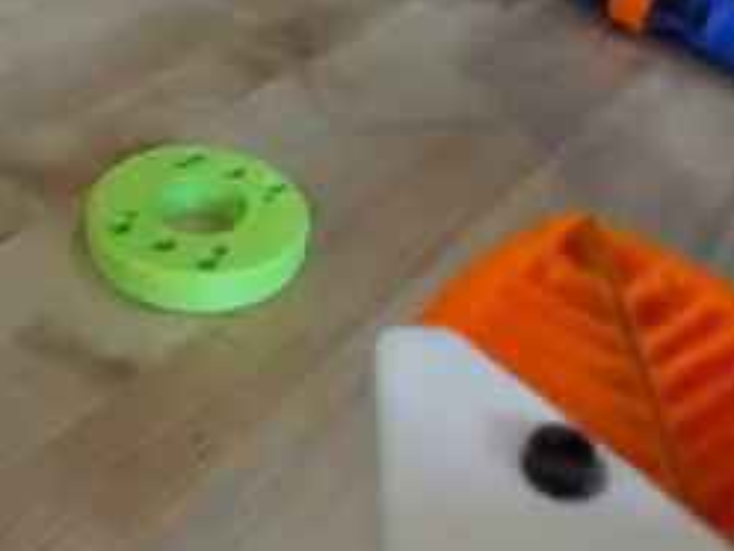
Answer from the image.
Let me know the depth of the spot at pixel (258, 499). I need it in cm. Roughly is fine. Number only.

35

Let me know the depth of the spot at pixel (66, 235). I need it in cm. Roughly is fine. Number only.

44

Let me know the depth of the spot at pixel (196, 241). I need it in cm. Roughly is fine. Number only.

42

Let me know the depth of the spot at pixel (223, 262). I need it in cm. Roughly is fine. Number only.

41

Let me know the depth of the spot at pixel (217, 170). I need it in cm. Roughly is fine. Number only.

46

